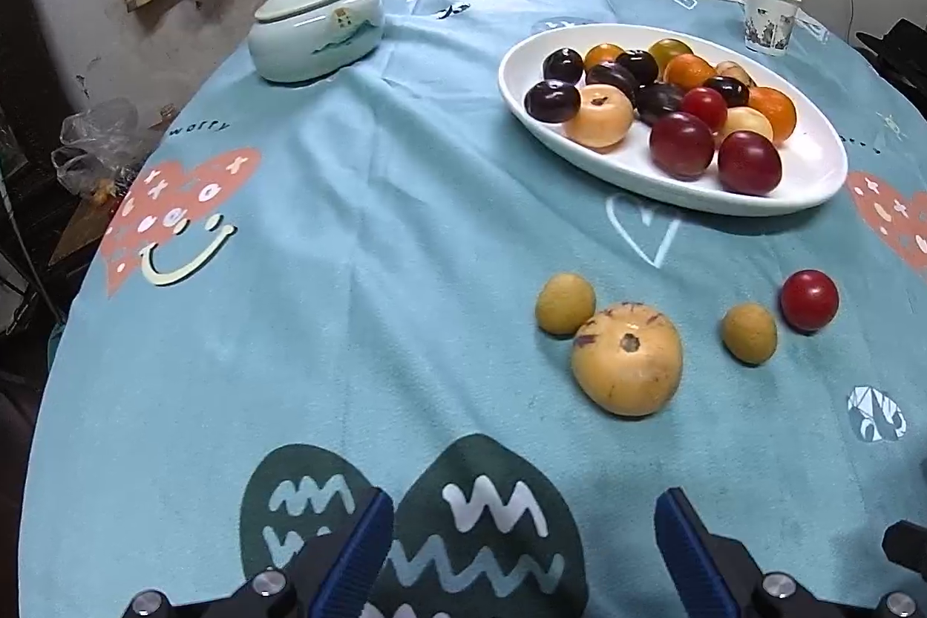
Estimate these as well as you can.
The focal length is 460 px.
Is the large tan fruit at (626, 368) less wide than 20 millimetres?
no
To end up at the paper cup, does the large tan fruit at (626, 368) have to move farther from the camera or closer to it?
farther
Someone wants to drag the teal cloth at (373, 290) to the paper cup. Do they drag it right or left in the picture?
right
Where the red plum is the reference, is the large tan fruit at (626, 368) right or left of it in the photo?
left
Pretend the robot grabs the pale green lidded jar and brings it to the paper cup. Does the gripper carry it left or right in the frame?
right
